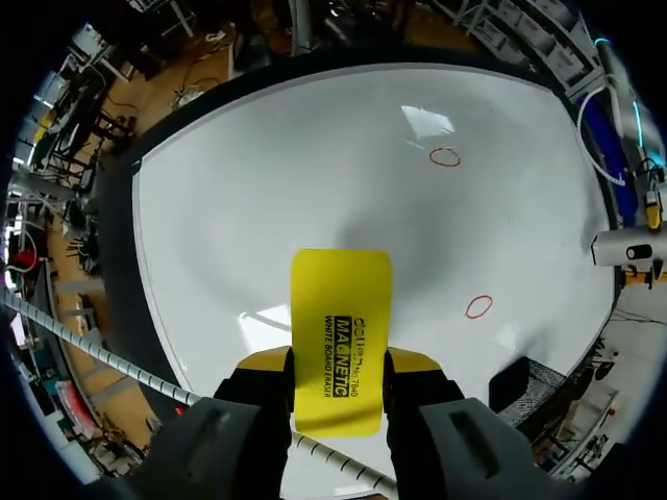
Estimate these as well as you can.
Need to know the nearer one: the yellow eraser at (342,314) or the spot at (206,209).
the yellow eraser at (342,314)

Okay, the spot at (370,306) versus the spot at (283,267): which one's closer to the camera?
the spot at (370,306)

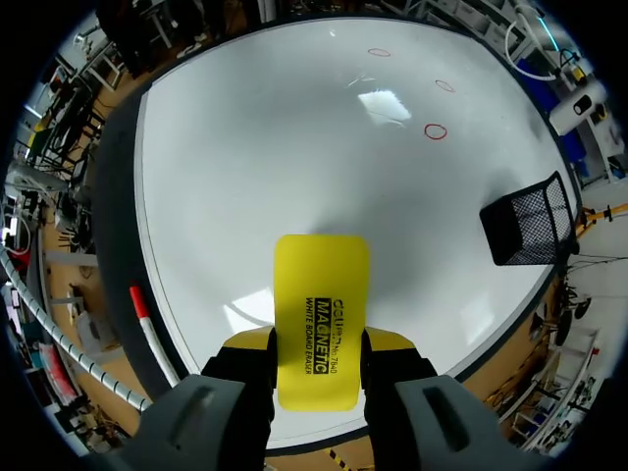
Need to know the nearer one: the spot at (349,297) or the spot at (195,198).
the spot at (349,297)

Okay, the spot at (379,309) versus the yellow eraser at (320,285): which one's closer to the camera?
the yellow eraser at (320,285)

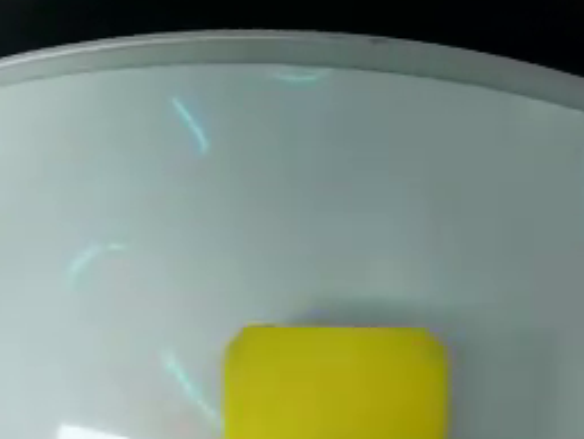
Need to know the nearer one: the whiteboard at (19,262) or the spot at (582,317).
the spot at (582,317)

Okay, the spot at (7,133) versus the spot at (157,312): which one's closer to the camera?
the spot at (157,312)

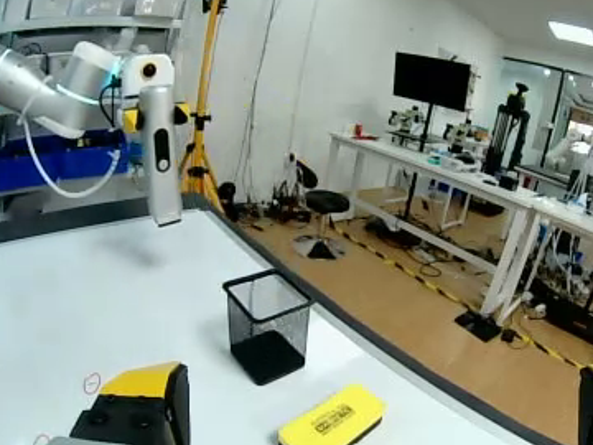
Need to know the nearer one: the eraser at (331,427) or the probe at (157,139).
the eraser

Okay, the spot at (399,37) versus the spot at (223,322): which one's closer to the camera?
the spot at (223,322)

